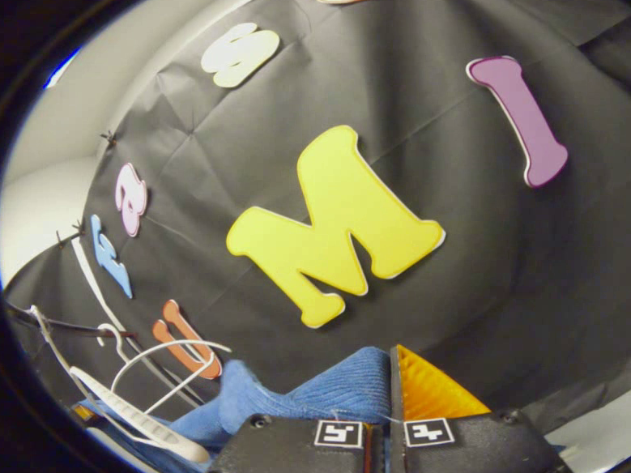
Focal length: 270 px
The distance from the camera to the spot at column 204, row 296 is 604 millimeters.
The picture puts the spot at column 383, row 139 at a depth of 399 millimeters.
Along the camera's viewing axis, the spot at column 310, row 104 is 438 millimeters out.
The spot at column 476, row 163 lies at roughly 353 millimeters from the camera.
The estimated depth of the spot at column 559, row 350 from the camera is 365 millimeters.
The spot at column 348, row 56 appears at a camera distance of 396 millimeters.
